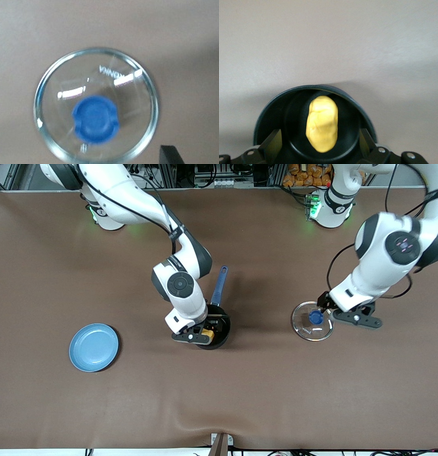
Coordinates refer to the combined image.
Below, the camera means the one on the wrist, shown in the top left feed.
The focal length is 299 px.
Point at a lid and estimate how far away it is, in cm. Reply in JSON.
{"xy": [96, 108], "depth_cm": 37.3}
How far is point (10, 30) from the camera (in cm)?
41.4
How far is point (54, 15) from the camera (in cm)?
40.9
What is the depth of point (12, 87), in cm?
42.3
